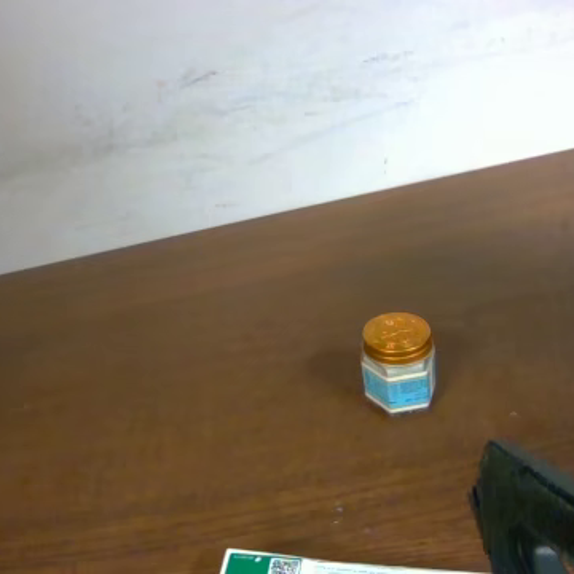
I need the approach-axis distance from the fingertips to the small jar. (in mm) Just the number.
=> 177
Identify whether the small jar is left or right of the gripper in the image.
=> right
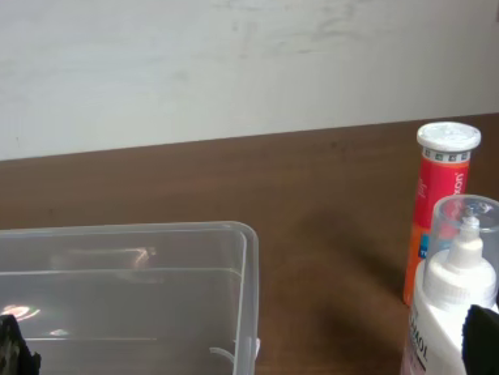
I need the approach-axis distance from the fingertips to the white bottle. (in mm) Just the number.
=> 79
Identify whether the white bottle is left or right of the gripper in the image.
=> right
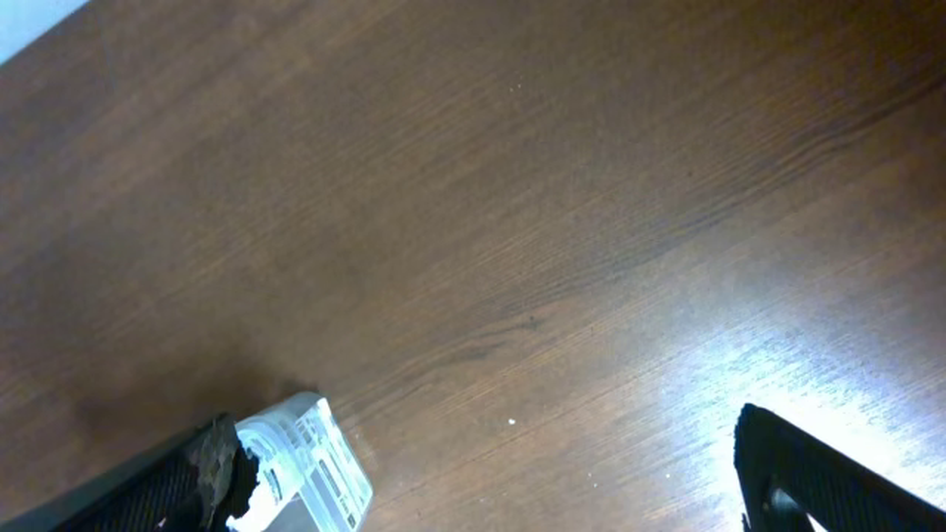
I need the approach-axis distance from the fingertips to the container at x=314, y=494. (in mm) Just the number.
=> 153
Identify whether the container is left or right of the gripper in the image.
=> left
